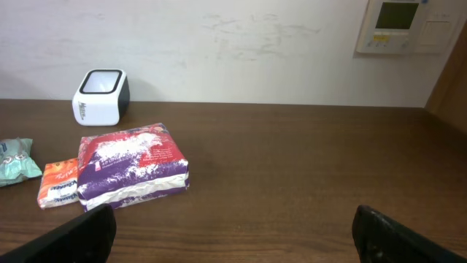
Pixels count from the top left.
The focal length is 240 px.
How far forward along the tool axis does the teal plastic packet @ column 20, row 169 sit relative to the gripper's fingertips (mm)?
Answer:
Around 185 millimeters.
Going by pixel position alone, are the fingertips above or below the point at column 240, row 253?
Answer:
Above.
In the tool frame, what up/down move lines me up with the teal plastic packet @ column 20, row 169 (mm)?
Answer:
102 millimeters down.
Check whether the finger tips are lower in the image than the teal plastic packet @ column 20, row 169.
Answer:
Yes.
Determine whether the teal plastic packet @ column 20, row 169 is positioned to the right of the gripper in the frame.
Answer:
No.
